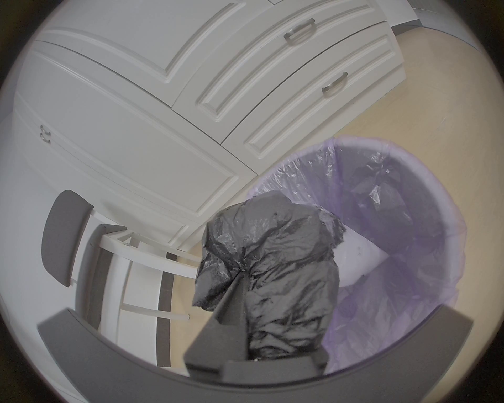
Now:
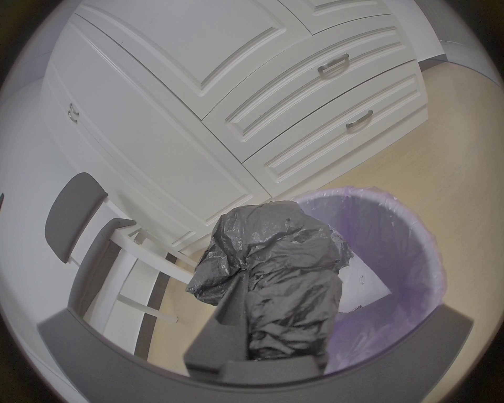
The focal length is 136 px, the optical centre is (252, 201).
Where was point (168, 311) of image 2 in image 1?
[178, 310]
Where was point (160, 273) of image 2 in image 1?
[163, 273]
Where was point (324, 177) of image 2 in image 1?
[307, 145]
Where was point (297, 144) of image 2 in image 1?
[274, 115]
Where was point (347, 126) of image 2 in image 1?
[323, 90]
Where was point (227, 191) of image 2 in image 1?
[211, 176]
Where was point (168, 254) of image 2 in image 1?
[168, 253]
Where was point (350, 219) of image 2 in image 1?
[338, 171]
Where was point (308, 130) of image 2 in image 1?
[283, 99]
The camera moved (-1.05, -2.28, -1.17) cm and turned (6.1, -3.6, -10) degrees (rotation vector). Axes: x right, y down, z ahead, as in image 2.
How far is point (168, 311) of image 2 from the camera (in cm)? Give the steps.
In image 1: (178, 310)
Lens distortion: too large to triangulate
Estimated depth ≈ 60.7 cm
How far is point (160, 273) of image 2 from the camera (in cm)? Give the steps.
In image 1: (163, 273)
Lens distortion: too large to triangulate
Estimated depth ≈ 83.5 cm
